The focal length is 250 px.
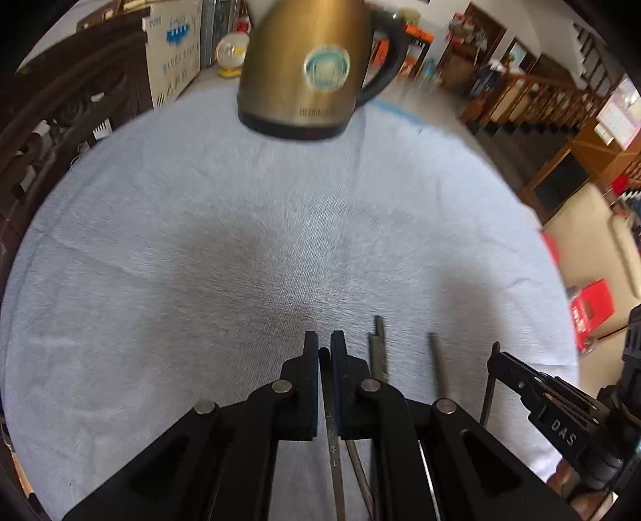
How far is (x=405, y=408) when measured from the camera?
0.064m

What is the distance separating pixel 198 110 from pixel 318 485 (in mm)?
436

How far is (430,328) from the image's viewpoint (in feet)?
0.631

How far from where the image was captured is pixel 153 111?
24.8 cm

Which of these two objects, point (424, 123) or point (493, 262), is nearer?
point (493, 262)

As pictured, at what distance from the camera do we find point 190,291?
16.2cm

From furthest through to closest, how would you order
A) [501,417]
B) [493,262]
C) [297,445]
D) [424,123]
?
[424,123]
[493,262]
[501,417]
[297,445]

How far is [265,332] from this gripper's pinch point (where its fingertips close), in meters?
0.049

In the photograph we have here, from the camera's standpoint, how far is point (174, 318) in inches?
5.95

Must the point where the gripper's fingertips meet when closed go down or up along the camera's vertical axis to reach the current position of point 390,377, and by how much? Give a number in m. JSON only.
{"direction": "down", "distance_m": 0.041}

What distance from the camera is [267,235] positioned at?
19.5cm

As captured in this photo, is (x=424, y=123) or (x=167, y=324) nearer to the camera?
(x=167, y=324)

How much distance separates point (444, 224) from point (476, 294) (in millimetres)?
88

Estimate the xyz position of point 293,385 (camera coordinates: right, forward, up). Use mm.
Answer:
(-9, 76, -37)

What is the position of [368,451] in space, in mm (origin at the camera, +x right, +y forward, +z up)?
(35, 142, -126)

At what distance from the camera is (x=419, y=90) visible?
228.7 centimetres

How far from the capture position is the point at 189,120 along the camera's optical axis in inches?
9.70

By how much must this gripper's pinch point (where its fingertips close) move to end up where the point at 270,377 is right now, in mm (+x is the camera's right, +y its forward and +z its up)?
(-33, 20, -32)

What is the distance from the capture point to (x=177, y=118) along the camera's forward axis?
0.805ft

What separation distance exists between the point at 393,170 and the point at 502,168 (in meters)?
2.372

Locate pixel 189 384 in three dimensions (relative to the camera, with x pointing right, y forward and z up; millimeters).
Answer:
(-86, 135, -72)

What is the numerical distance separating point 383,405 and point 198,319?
137 mm

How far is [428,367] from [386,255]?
4.08 inches

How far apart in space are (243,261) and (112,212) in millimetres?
154

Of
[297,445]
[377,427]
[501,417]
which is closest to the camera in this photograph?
[377,427]

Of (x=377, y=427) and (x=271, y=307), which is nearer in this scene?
(x=377, y=427)

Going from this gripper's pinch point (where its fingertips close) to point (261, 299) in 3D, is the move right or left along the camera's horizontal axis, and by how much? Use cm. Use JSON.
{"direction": "left", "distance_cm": 4.2}
